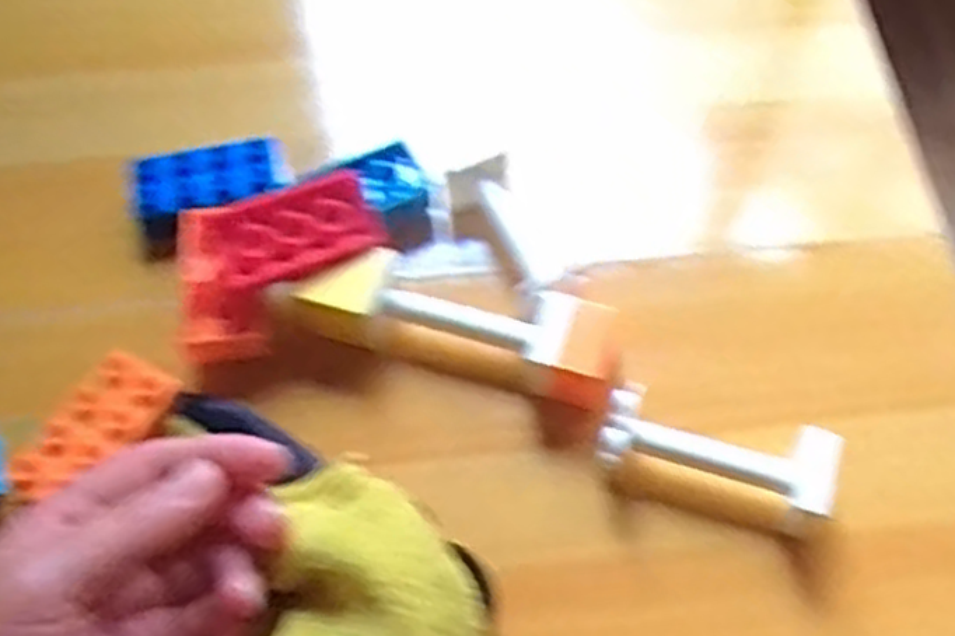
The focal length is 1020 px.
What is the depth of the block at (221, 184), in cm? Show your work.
Edges: (132, 198), (290, 169)
Real span ~ 7.1 cm
Span in pixels = sqrt((290 - 132)**2 + (198 - 169)**2) = 161 px
Depth = focal length * real span / span in pixels = 1020 * 7.1 / 161 = 45.0 cm
